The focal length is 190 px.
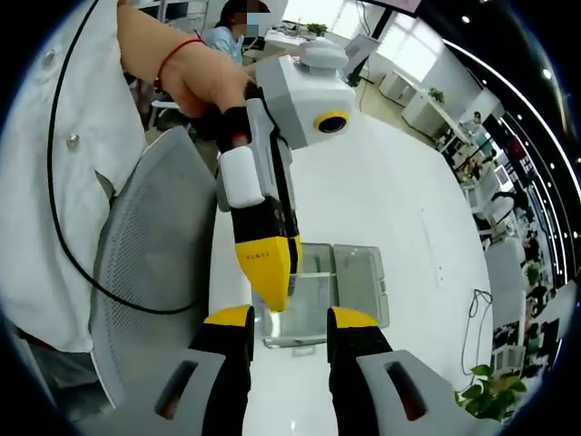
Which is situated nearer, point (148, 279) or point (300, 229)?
point (148, 279)

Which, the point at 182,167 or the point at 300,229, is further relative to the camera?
the point at 300,229

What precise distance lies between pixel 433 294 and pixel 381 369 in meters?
0.510

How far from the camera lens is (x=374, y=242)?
398 millimetres

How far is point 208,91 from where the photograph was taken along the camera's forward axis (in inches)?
4.09

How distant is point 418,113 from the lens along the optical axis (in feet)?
8.364

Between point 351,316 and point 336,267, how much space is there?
228mm

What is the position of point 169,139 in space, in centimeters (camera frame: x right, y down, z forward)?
(-16.8, -11.4, 20.8)

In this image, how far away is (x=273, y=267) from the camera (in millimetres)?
113

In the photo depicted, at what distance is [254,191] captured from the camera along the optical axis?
101mm

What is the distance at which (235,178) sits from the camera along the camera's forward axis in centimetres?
10.1

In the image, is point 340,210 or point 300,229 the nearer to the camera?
point 300,229

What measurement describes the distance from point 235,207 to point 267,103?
6.8 cm

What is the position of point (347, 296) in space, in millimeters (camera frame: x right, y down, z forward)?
(95, 126, 300)

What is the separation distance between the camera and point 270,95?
0.326 ft

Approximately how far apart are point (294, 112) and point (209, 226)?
0.887 feet

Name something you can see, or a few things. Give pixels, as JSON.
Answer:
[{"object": "box", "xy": [319, 301]}, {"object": "grey mesh chair", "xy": [155, 236]}]

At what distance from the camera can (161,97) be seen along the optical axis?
0.658 meters
